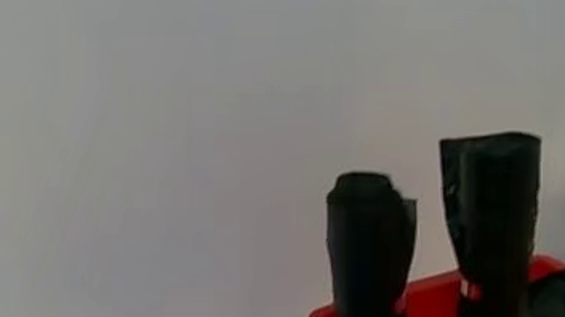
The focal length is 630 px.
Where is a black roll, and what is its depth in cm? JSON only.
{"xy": [372, 223], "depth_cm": 32.7}
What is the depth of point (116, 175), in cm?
42.7
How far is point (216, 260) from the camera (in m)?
0.472
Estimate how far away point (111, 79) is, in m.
0.402
